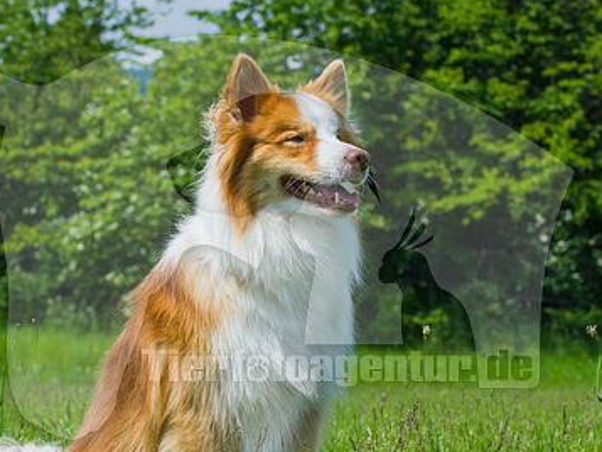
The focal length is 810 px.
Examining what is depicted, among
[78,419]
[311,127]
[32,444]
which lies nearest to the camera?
[311,127]

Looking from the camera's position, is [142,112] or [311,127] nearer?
[311,127]

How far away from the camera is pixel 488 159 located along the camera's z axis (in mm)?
5169

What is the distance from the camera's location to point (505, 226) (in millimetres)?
5049

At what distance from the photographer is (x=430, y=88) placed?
5.08 meters

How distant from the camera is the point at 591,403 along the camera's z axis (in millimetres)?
5731

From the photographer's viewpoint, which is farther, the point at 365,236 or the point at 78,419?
the point at 78,419

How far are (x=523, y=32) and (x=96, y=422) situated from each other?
5.69m

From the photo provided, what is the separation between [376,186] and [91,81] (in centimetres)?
159

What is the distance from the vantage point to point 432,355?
15.8ft

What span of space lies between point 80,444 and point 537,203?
335 cm

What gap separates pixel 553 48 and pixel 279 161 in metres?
5.63

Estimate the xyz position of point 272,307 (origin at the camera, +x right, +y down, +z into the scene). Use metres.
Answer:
(-0.11, 0.31, 3.10)

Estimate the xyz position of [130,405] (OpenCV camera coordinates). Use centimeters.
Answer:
(-69, 73, 321)

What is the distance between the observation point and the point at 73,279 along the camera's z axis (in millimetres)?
3951

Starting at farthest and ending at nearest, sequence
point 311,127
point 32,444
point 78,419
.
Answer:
point 78,419 → point 32,444 → point 311,127

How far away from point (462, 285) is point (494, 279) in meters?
0.23

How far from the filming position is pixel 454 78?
21.3 ft

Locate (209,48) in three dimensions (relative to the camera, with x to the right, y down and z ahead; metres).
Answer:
(-0.46, -0.89, 4.07)

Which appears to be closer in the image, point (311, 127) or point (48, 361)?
point (311, 127)

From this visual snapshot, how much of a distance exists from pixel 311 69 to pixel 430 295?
56.0 inches

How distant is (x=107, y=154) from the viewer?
408 cm

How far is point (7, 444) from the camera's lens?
3756 millimetres
